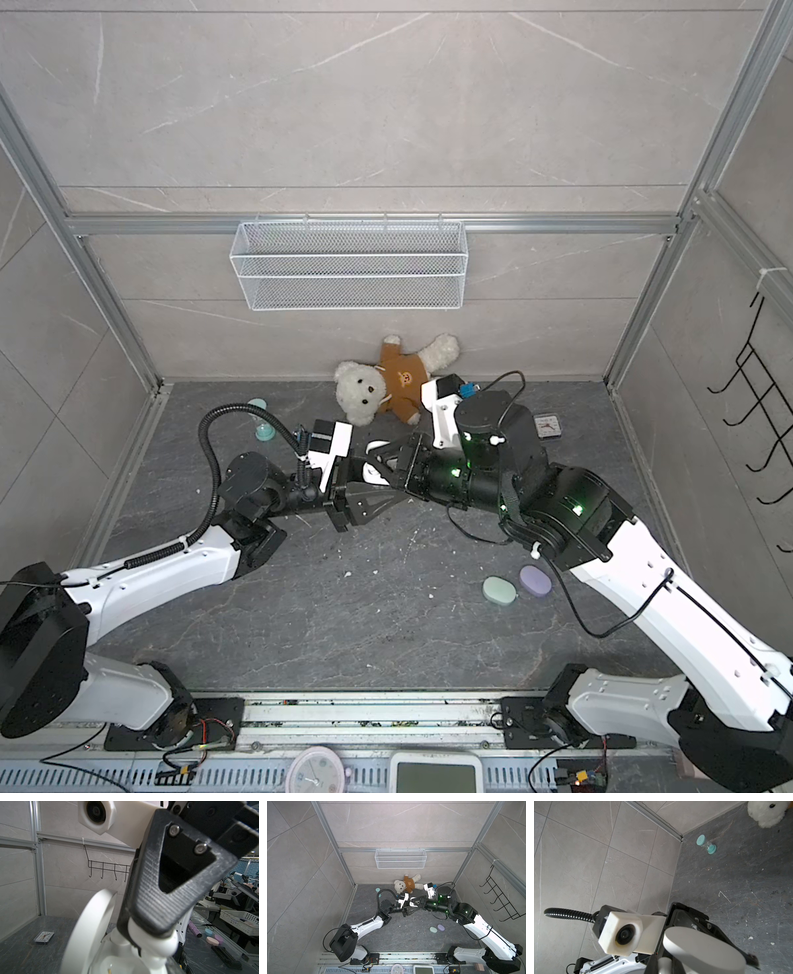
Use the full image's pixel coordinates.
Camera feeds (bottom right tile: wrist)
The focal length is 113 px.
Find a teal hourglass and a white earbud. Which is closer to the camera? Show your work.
Teal hourglass: pixel (706, 845), depth: about 53.3 cm
White earbud: pixel (664, 969), depth: about 7.9 cm
Comparison: 7.9 < 53.3
Closer to the camera: white earbud
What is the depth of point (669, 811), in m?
0.706
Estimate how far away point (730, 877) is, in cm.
46.3
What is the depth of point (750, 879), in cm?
40.4
